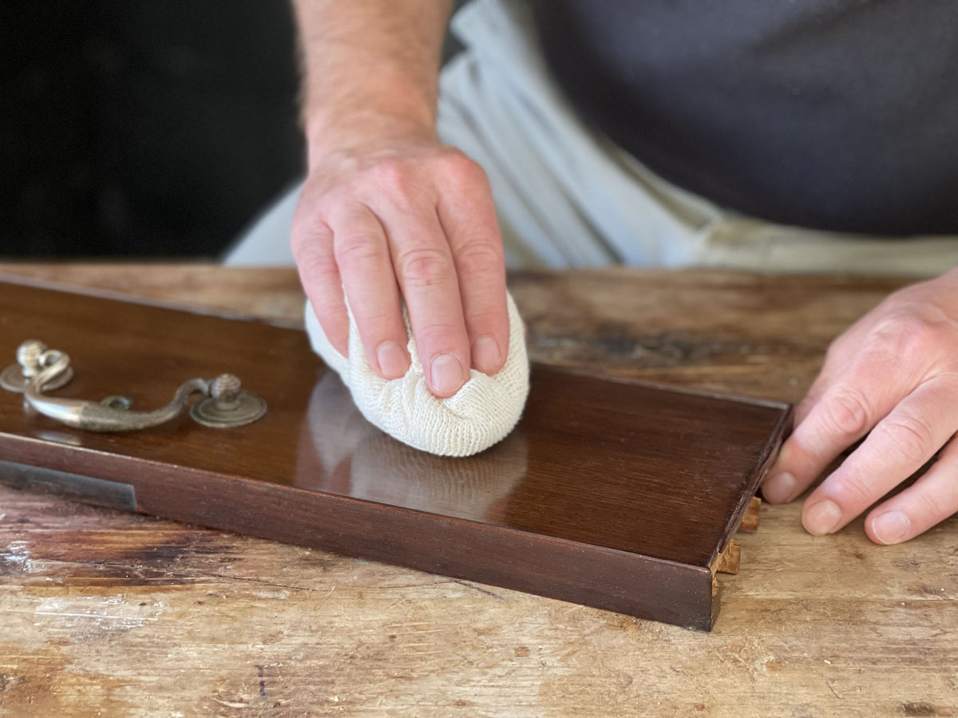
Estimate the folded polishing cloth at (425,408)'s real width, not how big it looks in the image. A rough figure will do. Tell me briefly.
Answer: It measures about 3 inches.
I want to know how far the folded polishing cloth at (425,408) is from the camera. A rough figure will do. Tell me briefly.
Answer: Roughly 23 inches from the viewpoint.
